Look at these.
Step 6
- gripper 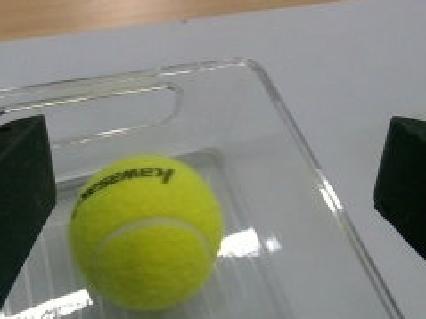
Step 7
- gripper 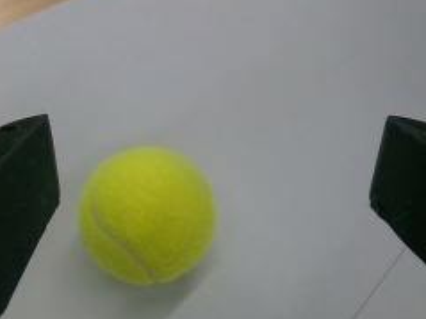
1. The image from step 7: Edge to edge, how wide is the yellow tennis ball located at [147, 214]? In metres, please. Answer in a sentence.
That'd be about 0.062 m.
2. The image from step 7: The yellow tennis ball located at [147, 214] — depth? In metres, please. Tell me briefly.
Maybe 0.161 m.
